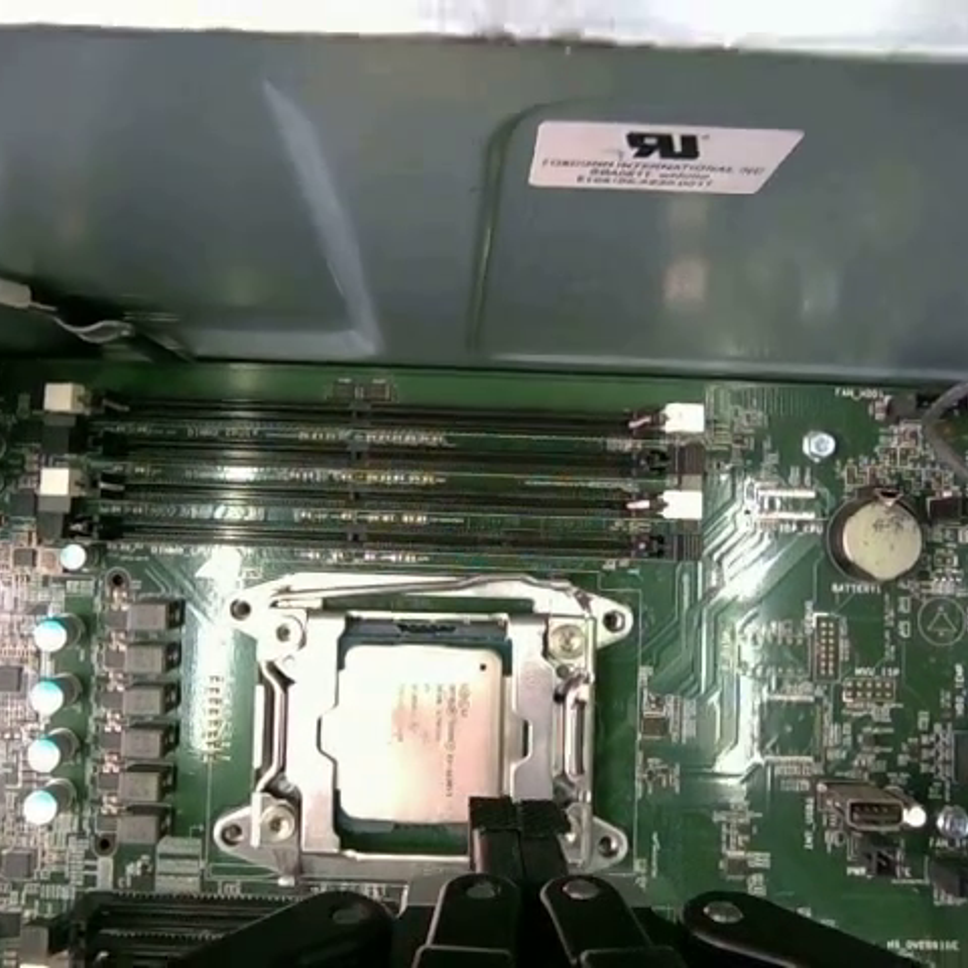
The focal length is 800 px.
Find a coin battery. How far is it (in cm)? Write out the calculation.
Pixel: (876, 535)
Opposite edges: (839, 568), (915, 507)
Size in the image = sqrt((915 - 839)**2 + (568 - 507)**2) = 97 px
Actual size ~ 2.4 cm
Depth = focal length * actual size / size in the image = 800 * 2.4 / 97 = 19.8 cm
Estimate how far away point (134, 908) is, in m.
0.19
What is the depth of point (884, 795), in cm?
19.0
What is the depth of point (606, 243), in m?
0.12
